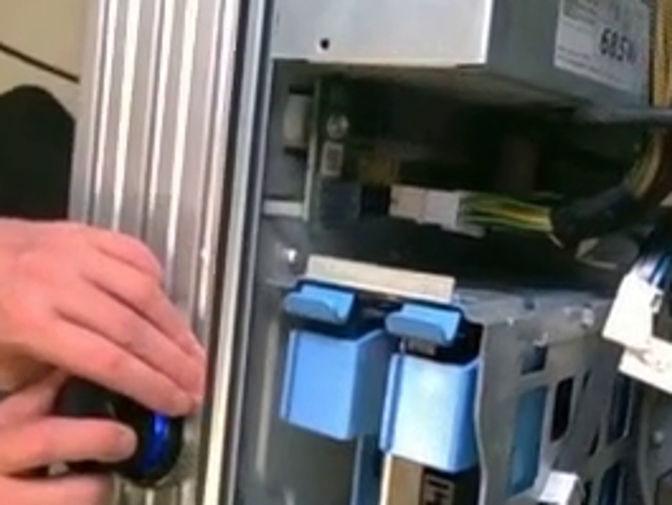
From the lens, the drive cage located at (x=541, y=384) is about 27.9 centimetres away.
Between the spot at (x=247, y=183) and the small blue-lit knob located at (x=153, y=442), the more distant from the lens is the small blue-lit knob located at (x=153, y=442).
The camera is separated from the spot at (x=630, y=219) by 29.3 centimetres.
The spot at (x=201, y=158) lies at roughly 50.5 centimetres from the camera.
